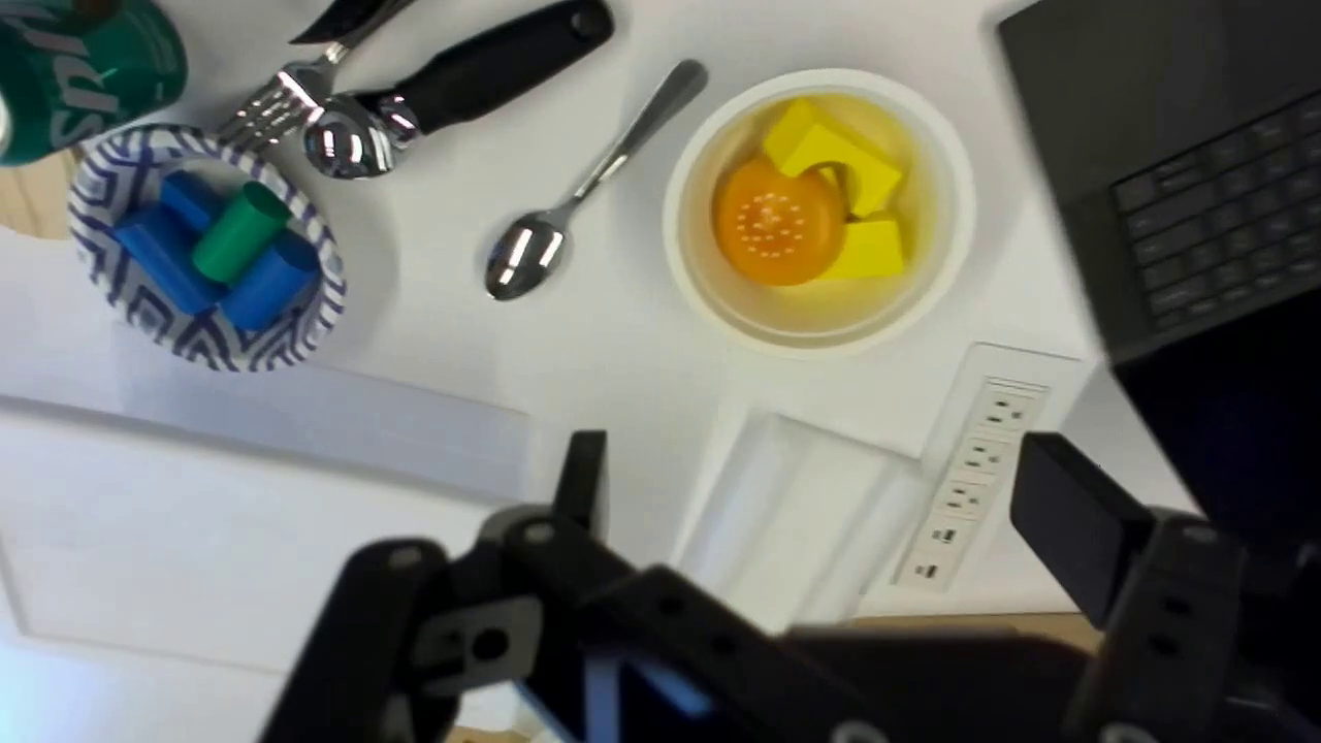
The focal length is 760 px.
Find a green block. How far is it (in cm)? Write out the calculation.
Pixel: (242, 232)
Edge pixels: (206, 276), (273, 194)
Apparent span = sqrt((273 - 206)^2 + (276 - 194)^2) = 106 px
Actual span: about 6.3 cm
Distance = focal length * actual span / apparent span = 760 * 6.3 / 106 = 45.2 cm
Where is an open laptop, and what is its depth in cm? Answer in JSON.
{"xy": [1115, 112], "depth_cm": 41.0}
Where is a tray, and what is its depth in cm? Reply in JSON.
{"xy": [804, 515], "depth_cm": 57.9}
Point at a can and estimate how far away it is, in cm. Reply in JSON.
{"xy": [97, 73], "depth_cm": 34.3}
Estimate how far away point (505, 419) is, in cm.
53.5
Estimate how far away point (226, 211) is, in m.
0.429
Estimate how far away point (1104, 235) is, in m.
0.448
